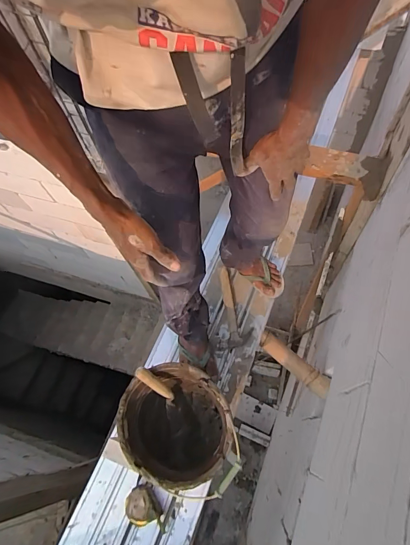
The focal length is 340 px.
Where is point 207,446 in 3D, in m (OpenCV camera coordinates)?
(0.009, 0.473, 0.920)

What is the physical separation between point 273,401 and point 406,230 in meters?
2.284

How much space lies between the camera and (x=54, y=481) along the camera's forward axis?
237.1 cm

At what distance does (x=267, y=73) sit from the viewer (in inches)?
18.92

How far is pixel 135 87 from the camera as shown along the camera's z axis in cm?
44.0

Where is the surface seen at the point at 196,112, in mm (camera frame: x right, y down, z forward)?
(-9, -201, 422)

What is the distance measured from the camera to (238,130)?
507 millimetres

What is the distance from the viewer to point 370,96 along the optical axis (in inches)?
91.54

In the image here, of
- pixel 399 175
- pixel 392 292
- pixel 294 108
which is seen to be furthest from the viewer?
pixel 399 175

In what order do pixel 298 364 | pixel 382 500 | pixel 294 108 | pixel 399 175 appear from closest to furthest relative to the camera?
1. pixel 382 500
2. pixel 294 108
3. pixel 399 175
4. pixel 298 364

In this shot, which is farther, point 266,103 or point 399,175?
point 399,175

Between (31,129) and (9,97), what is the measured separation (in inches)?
1.42

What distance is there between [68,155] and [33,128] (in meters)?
0.047

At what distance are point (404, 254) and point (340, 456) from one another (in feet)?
1.269

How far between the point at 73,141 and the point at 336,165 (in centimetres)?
93.0

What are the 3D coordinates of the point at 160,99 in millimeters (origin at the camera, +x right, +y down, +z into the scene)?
(-59, -238, 464)

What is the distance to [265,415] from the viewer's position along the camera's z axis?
2.595 metres

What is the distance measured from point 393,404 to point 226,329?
0.709 meters

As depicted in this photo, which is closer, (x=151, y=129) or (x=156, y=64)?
(x=156, y=64)

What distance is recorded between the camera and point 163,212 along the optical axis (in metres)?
0.640

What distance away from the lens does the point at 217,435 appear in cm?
92.1

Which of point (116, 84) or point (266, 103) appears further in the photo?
point (266, 103)

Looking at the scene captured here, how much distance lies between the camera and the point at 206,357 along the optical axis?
1065mm
